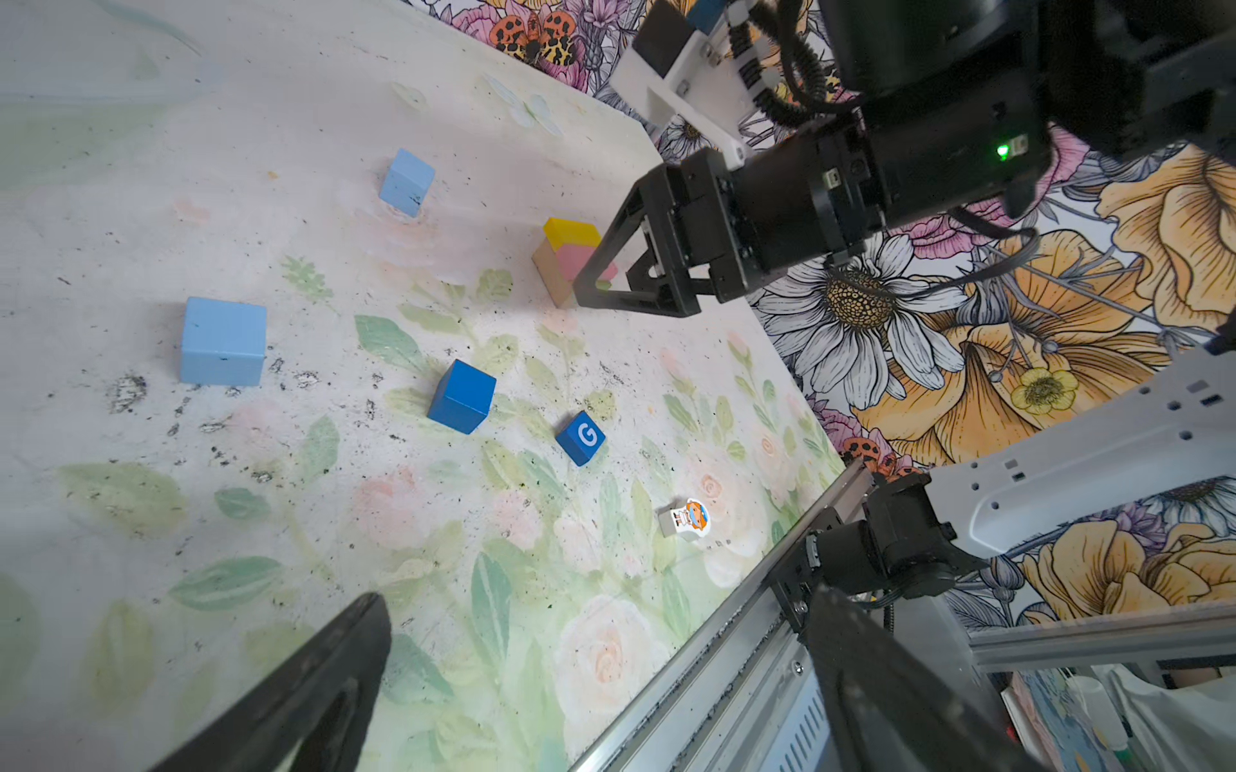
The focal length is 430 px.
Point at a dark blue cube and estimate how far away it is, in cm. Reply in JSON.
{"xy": [461, 403], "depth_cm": 27.2}
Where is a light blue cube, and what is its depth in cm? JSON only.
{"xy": [225, 328], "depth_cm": 21.1}
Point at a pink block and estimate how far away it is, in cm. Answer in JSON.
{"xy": [564, 253], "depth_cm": 40.4}
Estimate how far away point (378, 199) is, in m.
0.35
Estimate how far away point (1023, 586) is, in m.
0.61
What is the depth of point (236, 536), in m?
0.20
